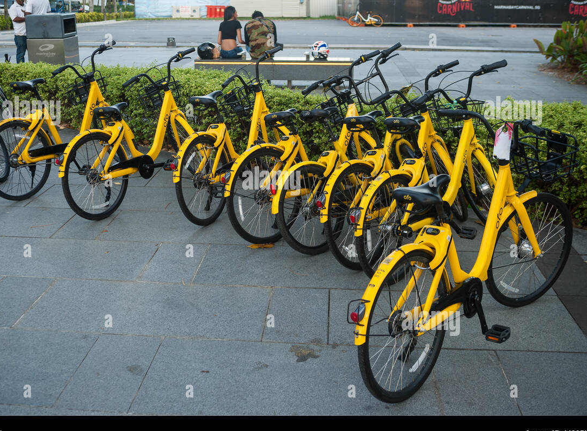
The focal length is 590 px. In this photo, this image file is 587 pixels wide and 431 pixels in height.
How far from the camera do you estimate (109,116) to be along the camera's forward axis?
17.2 ft

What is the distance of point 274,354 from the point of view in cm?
347

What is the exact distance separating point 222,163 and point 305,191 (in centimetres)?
113

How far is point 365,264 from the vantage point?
4.09 metres

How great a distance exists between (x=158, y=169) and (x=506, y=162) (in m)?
4.39

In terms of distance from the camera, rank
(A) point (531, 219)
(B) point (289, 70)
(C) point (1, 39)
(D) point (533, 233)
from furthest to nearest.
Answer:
(C) point (1, 39) → (B) point (289, 70) → (A) point (531, 219) → (D) point (533, 233)

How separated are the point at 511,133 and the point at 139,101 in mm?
4999

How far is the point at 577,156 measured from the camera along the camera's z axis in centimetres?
509

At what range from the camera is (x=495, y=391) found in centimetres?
317

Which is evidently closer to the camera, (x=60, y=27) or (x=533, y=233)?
(x=533, y=233)

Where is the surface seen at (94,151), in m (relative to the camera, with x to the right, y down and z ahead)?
(-1.77, -0.57, 5.22)

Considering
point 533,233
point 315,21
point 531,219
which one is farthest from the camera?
point 315,21

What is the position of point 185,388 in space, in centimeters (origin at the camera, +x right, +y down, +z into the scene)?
(-57, 92, 314)

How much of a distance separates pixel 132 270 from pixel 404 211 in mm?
2064

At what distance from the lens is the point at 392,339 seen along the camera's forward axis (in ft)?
10.8

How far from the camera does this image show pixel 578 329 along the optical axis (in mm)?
3777

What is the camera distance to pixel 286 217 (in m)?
4.99

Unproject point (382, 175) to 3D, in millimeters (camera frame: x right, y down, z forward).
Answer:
(583, -264, 3906)

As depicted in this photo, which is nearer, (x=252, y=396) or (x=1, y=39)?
(x=252, y=396)

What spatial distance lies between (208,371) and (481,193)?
108 inches

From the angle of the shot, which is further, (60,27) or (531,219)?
(60,27)

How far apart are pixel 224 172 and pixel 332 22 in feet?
110

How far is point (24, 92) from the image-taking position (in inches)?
316
